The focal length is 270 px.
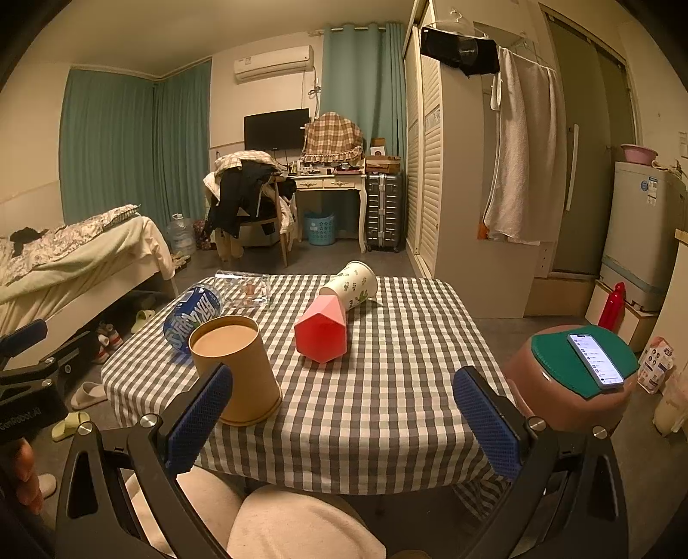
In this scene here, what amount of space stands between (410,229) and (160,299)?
82.07 inches

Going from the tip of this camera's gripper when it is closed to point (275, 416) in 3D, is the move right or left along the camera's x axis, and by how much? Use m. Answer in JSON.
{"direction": "left", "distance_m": 0.071}

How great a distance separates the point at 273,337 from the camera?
374mm

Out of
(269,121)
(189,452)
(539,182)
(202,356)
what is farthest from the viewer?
(269,121)

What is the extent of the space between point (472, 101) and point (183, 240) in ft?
9.05

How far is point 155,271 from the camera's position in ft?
4.45

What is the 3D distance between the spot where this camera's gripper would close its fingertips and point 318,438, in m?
0.14

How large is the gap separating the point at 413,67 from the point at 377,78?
58.6 cm

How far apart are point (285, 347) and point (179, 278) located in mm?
2049

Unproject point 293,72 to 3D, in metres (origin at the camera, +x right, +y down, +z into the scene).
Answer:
(-0.533, -2.308, 2.091)

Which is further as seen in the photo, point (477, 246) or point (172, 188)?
point (172, 188)

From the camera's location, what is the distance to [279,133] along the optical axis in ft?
7.76

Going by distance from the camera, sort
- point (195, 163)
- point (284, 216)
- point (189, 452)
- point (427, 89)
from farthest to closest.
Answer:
point (195, 163) > point (284, 216) > point (427, 89) > point (189, 452)

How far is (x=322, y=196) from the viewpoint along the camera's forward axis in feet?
8.47

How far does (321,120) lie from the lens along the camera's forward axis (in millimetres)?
2260

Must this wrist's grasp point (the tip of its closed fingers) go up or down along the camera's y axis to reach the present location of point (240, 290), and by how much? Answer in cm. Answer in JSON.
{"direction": "up", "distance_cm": 3.3}

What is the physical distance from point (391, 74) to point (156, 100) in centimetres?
302.2

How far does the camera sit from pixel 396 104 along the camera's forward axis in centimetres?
213.3

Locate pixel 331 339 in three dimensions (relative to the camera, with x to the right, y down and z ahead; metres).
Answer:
(-0.015, 0.061, 0.311)

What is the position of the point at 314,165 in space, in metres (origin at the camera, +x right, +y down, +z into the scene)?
(-0.277, -1.177, 2.336)

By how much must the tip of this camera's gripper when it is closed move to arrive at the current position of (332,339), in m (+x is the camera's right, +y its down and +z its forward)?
(-0.015, 0.024, 0.182)

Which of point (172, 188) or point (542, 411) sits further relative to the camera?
point (172, 188)

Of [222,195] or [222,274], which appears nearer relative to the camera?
[222,274]

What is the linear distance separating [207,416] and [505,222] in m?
1.32

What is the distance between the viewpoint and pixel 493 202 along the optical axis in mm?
1049

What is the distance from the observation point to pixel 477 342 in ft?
1.13

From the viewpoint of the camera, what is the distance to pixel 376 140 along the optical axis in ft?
7.62
